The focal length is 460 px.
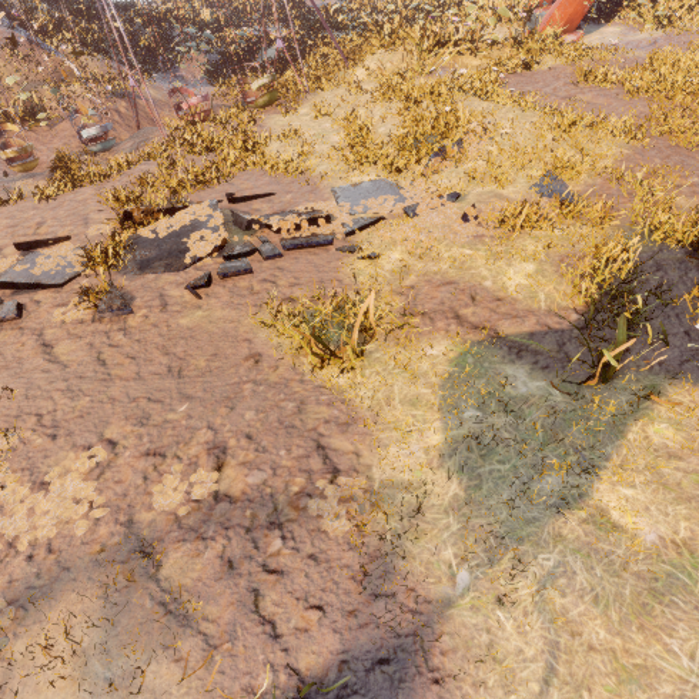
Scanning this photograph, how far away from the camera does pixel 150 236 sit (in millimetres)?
9976

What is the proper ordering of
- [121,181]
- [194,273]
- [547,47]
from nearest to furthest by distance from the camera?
[194,273]
[121,181]
[547,47]

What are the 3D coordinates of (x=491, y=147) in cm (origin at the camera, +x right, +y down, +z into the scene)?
(340, -483, 1139)

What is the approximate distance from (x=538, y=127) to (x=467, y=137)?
165cm

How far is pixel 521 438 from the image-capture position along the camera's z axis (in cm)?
500

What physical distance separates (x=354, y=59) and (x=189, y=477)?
20136 mm

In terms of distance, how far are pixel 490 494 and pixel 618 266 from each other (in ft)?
15.0

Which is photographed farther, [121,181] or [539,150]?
[121,181]

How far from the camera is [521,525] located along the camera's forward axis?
4.19m

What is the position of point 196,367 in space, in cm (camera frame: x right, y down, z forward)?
(-232, 28, 683)

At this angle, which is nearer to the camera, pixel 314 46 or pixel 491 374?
pixel 491 374

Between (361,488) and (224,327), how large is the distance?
4.02 m

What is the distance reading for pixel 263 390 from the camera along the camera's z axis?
6.13 m

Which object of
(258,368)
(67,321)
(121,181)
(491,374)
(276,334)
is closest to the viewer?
(491,374)

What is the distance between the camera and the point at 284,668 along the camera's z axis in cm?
345

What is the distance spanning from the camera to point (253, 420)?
5557 millimetres

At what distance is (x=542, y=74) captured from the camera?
16.0 metres

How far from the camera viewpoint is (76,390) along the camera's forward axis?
244 inches

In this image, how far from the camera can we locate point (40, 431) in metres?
5.65

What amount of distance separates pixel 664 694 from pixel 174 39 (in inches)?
1355

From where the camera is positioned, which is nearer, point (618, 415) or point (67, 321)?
point (618, 415)

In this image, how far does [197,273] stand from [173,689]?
279 inches

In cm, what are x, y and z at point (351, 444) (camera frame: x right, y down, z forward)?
(2, 107, 505)
